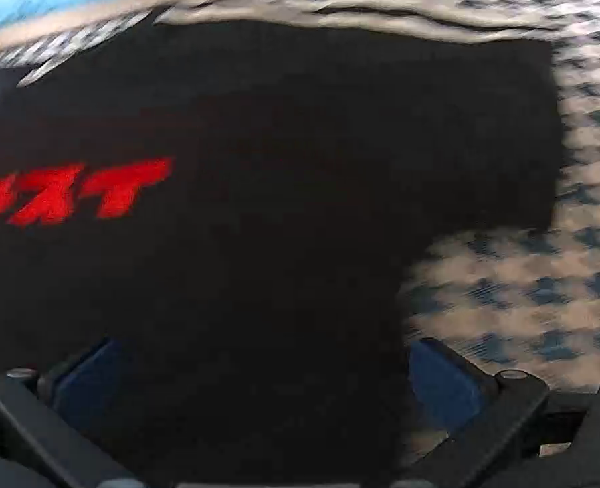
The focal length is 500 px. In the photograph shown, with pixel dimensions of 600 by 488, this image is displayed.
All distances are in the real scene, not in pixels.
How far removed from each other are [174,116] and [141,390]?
0.470 feet

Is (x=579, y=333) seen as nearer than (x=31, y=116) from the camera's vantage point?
Yes

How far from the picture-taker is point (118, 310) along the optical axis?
0.620 feet

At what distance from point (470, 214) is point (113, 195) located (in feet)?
0.525

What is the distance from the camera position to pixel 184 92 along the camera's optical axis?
0.837 ft

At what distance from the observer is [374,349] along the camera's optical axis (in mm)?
163

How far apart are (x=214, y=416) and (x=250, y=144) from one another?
0.122 metres

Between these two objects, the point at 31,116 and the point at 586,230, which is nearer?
the point at 586,230

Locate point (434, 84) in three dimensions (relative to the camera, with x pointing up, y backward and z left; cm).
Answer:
(7.5, -22.3, -6.5)

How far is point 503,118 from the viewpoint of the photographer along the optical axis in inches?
8.07

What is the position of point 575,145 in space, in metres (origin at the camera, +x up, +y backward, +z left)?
(0.043, -0.198, -0.125)

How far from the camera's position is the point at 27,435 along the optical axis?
2.57 inches

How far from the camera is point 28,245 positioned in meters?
0.218

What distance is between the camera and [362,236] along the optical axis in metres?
0.188

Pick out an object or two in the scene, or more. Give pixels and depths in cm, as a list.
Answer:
- black shirt (235, 192): 21.1 cm

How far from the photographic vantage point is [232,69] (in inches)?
10.12

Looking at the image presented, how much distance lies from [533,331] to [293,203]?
0.106 metres
